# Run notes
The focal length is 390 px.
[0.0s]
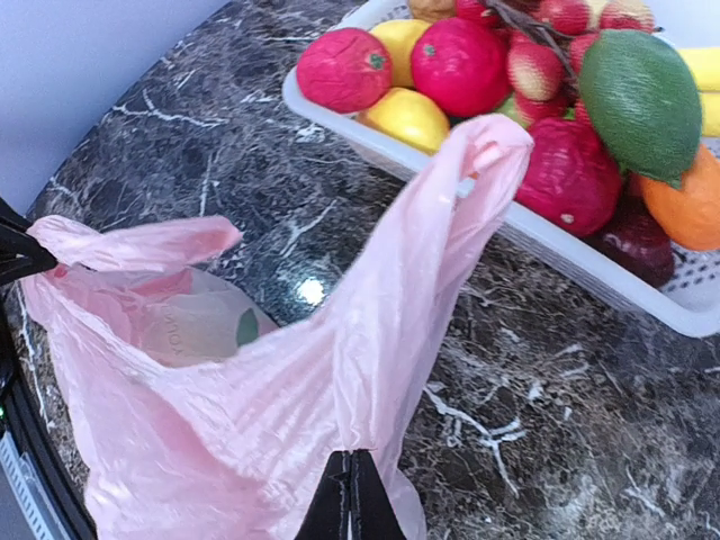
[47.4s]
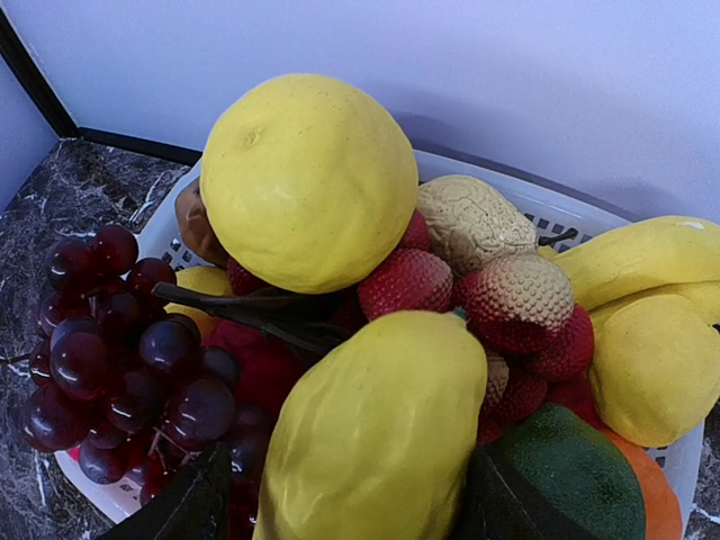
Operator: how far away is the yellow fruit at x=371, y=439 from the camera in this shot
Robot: The camera is separated from the yellow fruit at x=371, y=439 by 81 mm.
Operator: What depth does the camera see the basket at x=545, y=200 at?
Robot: The range from the camera to the basket at x=545, y=200 is 214 mm.
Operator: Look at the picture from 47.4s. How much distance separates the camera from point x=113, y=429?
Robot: In camera coordinates, point x=113, y=429 has a depth of 100 mm.
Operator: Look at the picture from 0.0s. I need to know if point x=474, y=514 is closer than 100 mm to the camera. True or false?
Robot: false
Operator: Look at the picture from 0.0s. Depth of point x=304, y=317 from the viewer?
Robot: The camera is separated from point x=304, y=317 by 311 mm.
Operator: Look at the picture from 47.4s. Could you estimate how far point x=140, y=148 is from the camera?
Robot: Point x=140, y=148 sits 446 mm from the camera.
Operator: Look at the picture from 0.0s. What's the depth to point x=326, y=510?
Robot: Point x=326, y=510 lies at roughly 65 mm from the camera.
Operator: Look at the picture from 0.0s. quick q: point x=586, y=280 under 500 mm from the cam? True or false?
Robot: true
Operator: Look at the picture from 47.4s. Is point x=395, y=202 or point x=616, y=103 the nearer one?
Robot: Out of point x=395, y=202 and point x=616, y=103, closest to the camera is point x=395, y=202.
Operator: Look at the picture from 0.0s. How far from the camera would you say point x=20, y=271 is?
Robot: Looking through the camera, point x=20, y=271 is about 165 mm away.
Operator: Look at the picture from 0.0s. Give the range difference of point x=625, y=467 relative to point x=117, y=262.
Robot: Seen from the camera, point x=625, y=467 lies further off than point x=117, y=262 by about 47 mm.
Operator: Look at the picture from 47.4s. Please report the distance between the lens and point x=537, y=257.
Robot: Point x=537, y=257 has a depth from the camera of 127 mm.
